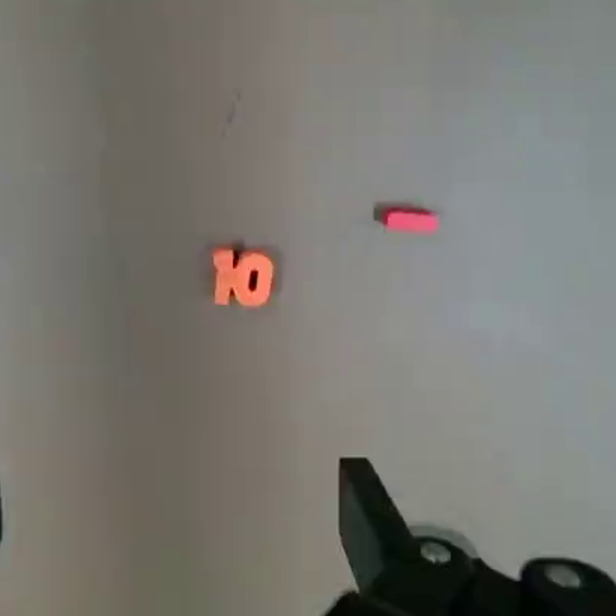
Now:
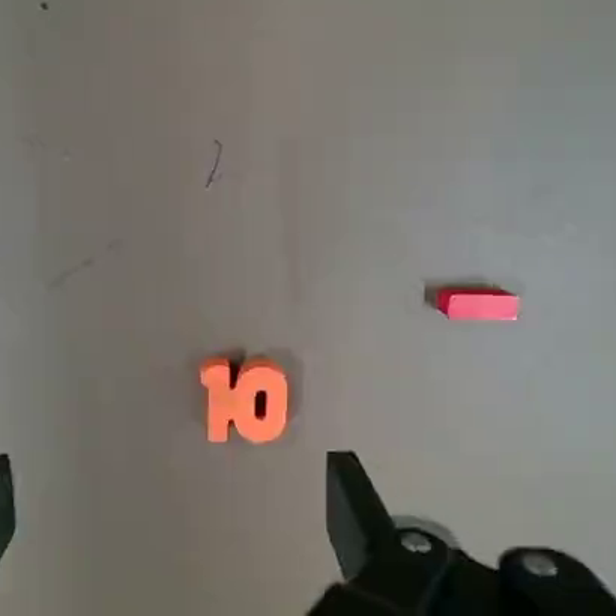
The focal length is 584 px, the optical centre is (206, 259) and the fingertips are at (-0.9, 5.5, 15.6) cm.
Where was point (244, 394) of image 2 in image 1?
[242, 271]
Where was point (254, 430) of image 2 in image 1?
[247, 297]
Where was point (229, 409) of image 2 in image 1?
[231, 282]
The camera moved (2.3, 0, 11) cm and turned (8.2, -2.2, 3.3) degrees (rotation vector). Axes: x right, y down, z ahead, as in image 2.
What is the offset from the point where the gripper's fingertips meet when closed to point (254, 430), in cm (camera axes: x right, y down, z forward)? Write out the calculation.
Match in image 1: (247, 297)
Lens distortion: small
Without the rotation = (247, 297) rotated by (-8.2, 2.2, -3.3) degrees = (275, 379)
Disparity in y = 379 − 430 = -51 px
Pixels from centre = 379 − 259 = 120 px
Depth = (focal length × move down − pixels from centre × move ahead) / disparity = (584 × 0 − 120 × 11) / (-51) = (0 − 1320) / (-51) = -1320 / (-51) = 25.9 cm
Right of the camera = (x − centre x) × depth / focal length = (254 − 206) × 25.9 / 584 = 2.1 cm
Down from the camera = (y − centre y) × depth / focal length = (430 − 259) × 25.9 / 584 = 7.6 cm
From the fingertips = (right, down, depth) − fingertips = (2.1, 7.6, 25.9) − (-0.9, 5.5, 15.6) = (3.0, 2.1, 10.3) cm
Between the fingers? no
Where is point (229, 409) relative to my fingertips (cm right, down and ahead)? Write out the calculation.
Match in image 1: (231, 282)
Lens distortion: small
Without the rotation = (231, 282) rotated by (-8.2, 2.2, -3.3) degrees = (258, 365)
Disparity in y = 365 − 409 = -44 px
Pixels from centre = 365 − 259 = 106 px
Depth = (focal length × move down − pixels from centre × move ahead) / disparity = (584 × 0 − 106 × 11) / (-44) = (0 − 1166) / (-44) = -1166 / (-44) = 26.5 cm
Right of the camera = (x − centre x) × depth / focal length = (229 − 206) × 26.5 / 584 = 1.0 cm
Down from the camera = (y − centre y) × depth / focal length = (409 − 259) × 26.5 / 584 = 6.8 cm
From the fingertips = (right, down, depth) − fingertips = (1.0, 6.8, 26.5) − (-0.9, 5.5, 15.6) = (1.9, 1.3, 10.9) cm
Between the fingers? no
